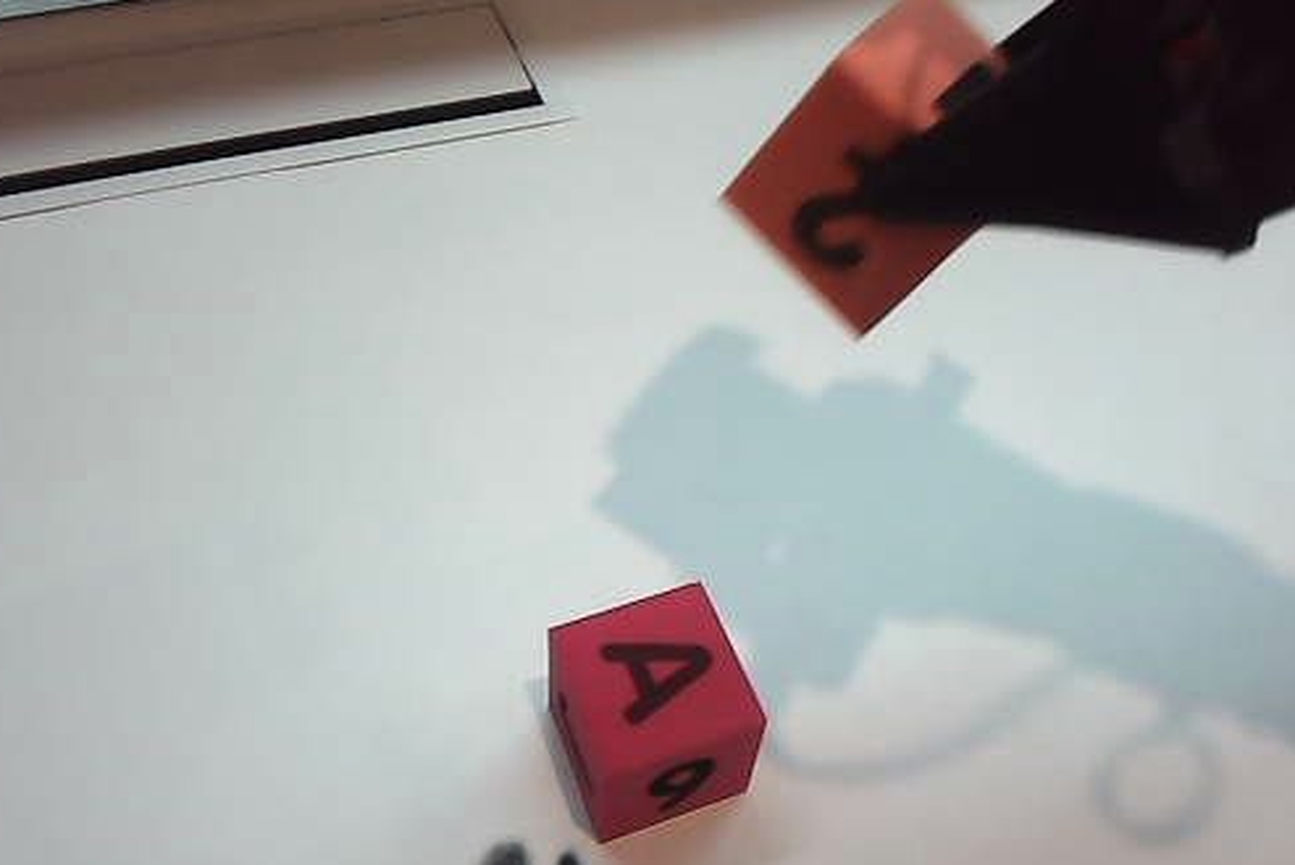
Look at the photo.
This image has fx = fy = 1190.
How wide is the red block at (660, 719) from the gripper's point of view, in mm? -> Approx. 60 mm.
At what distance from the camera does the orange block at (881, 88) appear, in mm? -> Approx. 259 mm.
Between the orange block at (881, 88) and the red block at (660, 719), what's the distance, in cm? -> Approx. 18.6 cm.
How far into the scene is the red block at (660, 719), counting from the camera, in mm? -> Approx. 344 mm.
